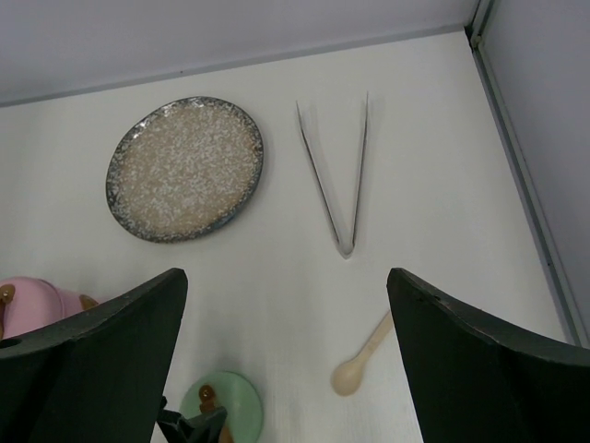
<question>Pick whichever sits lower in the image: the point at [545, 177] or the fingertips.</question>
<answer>the fingertips</answer>
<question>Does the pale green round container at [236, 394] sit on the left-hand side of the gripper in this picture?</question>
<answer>yes</answer>
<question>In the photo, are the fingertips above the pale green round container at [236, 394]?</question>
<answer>yes</answer>
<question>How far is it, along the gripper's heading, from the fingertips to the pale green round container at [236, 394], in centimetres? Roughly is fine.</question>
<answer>5 cm</answer>
